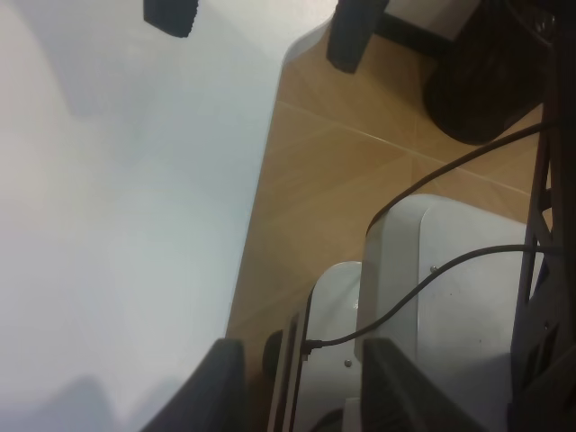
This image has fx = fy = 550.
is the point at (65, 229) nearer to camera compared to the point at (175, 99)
yep
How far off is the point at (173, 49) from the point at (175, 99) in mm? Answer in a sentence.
Measured point to point, the point at (175, 99) and the point at (173, 49) are 27 mm apart.
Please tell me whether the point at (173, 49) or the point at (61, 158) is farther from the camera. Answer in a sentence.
Comparing the point at (173, 49) with the point at (61, 158), the object at greater depth is the point at (173, 49).
